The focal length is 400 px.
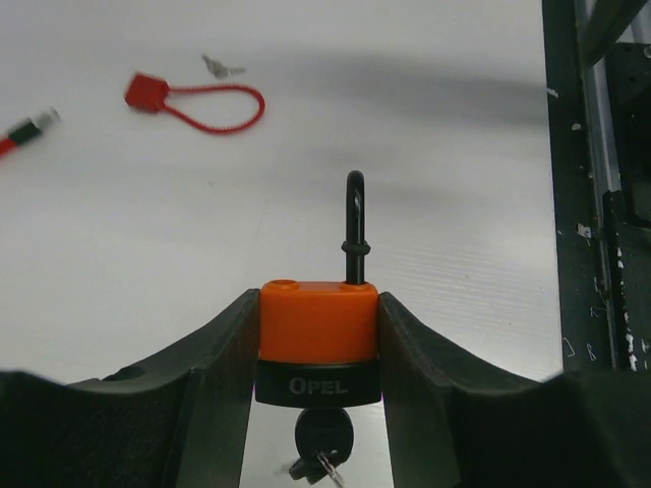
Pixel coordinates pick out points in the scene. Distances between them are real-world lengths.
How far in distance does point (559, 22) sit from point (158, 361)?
1.753 feet

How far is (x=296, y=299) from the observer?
0.437 ft

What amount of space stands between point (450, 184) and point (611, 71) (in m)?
0.20

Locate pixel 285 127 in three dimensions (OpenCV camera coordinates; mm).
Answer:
(-40, -116, 375)

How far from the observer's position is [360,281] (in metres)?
0.14

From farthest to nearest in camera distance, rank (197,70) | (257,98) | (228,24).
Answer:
(228,24), (197,70), (257,98)

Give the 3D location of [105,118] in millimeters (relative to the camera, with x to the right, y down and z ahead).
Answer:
(-225, -133, 397)

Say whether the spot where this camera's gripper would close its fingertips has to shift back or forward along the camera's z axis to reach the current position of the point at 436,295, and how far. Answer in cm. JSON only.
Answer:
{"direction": "forward", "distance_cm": 14.9}

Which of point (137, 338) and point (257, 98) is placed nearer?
point (137, 338)

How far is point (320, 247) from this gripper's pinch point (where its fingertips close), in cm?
17.3

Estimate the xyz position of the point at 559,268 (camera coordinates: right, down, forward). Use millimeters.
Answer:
(188, 15, 318)

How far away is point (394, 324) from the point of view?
4.36 inches

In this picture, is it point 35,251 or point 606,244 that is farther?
point 35,251

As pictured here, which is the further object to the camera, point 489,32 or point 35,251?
point 489,32

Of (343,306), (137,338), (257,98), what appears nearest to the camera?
(343,306)

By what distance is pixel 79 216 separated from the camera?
0.35 m

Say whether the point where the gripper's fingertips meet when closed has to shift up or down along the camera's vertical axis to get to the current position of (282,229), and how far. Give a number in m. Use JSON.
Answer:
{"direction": "up", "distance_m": 0.036}

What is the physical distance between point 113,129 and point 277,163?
0.575 ft

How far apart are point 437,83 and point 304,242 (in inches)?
8.31

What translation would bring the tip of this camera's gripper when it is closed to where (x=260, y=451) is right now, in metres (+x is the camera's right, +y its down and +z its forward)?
(-0.041, 0.116, 0.113)

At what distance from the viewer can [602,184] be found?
335mm

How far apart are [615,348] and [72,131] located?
0.51 metres

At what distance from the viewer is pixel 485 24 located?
416 millimetres

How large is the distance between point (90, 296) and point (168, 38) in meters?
0.30

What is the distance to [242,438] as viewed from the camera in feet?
0.37

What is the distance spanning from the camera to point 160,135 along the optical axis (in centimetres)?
38.2

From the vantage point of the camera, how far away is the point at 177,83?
41.0 centimetres
